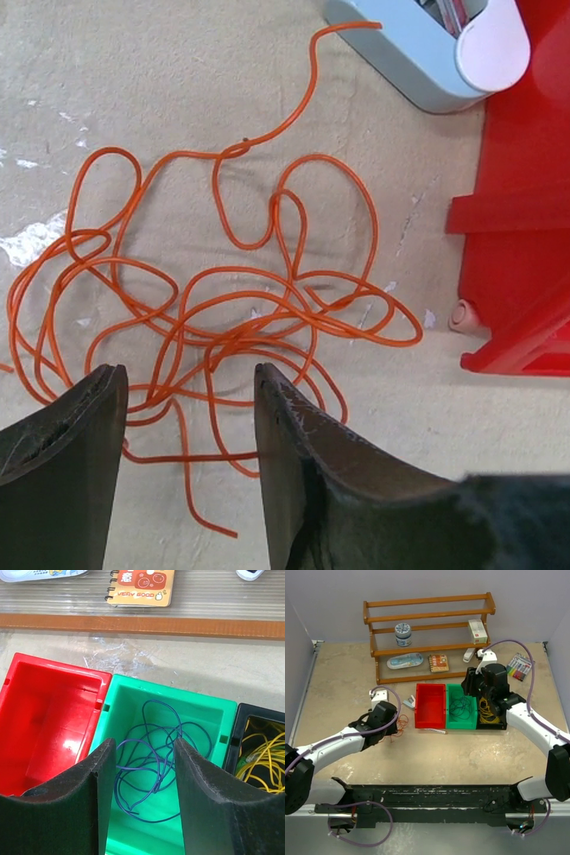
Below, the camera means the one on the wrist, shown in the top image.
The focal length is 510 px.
Q: Tell me how far into the scene the point at <425, 79> sits, measured from the camera. (Unit: centimetres)
A: 18.6 cm
Q: Which has the larger distance to the camera, the point at <262, 247> or the point at <96, 382>?
A: The point at <262, 247>
Q: At what distance from the camera does the point at <74, 43> appear (centimetres)?
A: 17.3 cm
